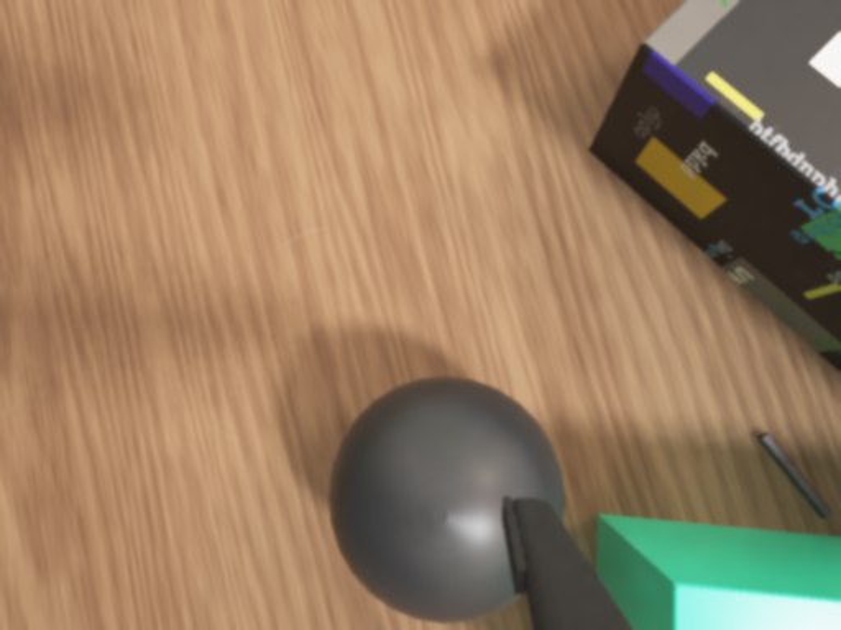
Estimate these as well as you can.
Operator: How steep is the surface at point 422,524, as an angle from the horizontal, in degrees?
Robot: 9 degrees
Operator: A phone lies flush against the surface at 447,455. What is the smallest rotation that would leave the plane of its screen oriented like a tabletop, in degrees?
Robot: 23 degrees
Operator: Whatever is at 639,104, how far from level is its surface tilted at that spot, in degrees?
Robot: 90 degrees
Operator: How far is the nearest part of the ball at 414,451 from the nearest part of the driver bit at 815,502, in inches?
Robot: 3 inches
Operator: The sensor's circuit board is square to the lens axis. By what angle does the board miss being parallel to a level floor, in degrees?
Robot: 9 degrees
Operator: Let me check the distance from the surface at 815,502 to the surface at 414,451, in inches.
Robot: 5 inches
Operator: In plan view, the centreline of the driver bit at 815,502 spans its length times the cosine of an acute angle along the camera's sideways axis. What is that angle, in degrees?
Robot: 54 degrees
